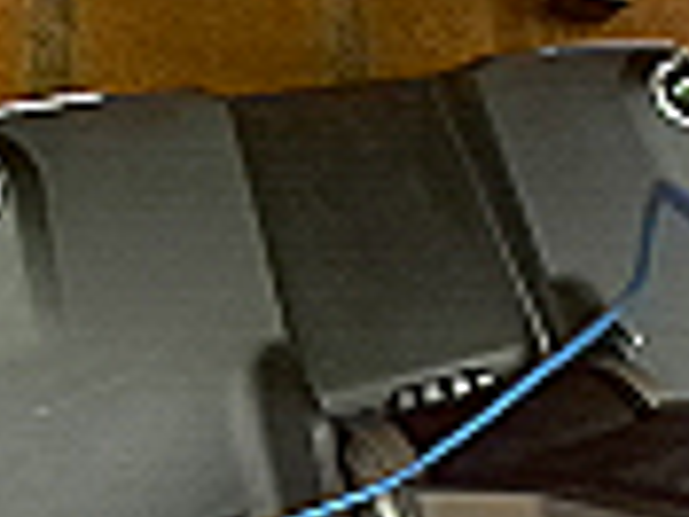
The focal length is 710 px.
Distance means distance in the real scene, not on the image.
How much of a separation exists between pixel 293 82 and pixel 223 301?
427mm

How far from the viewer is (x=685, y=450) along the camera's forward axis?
287 millimetres

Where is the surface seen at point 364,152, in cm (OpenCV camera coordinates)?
(1.4, -7.9, 52.8)

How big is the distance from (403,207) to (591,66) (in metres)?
0.20

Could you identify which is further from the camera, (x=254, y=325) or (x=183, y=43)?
(x=183, y=43)

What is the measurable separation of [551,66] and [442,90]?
8.8 cm

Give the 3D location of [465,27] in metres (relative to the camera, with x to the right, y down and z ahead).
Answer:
(0.152, -0.290, 0.882)

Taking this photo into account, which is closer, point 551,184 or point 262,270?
point 262,270

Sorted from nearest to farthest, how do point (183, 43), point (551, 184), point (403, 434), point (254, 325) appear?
point (403, 434), point (254, 325), point (551, 184), point (183, 43)

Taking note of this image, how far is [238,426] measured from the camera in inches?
16.30

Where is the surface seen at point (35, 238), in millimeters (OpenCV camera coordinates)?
(-184, -12, 424)

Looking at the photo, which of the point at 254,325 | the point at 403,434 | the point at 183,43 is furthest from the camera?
the point at 183,43

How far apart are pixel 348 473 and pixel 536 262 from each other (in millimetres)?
216

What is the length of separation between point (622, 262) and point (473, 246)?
0.11 m

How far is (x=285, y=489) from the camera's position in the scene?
403mm

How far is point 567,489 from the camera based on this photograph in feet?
0.85

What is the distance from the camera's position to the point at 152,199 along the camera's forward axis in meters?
0.45

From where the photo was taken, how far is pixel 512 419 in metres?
0.37

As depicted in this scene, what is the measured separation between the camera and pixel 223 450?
0.41m

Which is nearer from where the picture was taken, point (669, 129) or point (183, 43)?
point (669, 129)

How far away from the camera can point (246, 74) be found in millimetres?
784

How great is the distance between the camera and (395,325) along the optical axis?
1.602 feet

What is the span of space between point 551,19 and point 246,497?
0.76 metres
